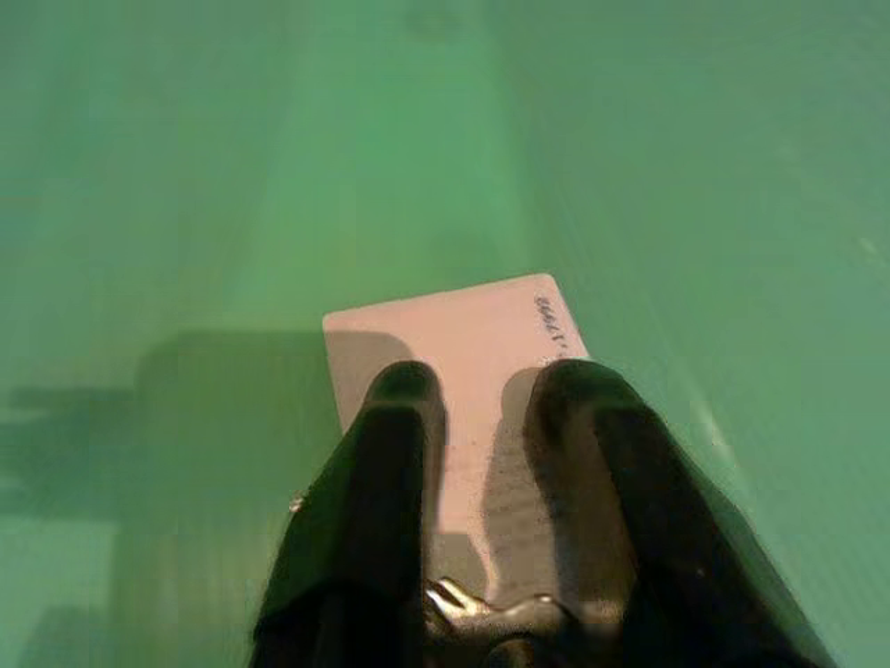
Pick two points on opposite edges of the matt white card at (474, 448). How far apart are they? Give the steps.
Real size ≈ 6.2 cm
Endpoints: (446, 293), (504, 605)
Size in pixels = √((504 - 446)² + (605 - 293)²) = 317 px
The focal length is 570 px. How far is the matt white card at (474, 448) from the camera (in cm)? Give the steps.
Distance from the camera = focal length · real size / size in pixels = 570 · 6.2 / 317 = 11.1 cm
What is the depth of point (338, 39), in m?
0.16
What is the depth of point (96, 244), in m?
0.12
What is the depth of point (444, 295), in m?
0.12
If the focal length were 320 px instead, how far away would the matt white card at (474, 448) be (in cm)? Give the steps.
Distance from the camera = focal length · real size / size in pixels = 320 · 6.2 / 317 = 6.3 cm
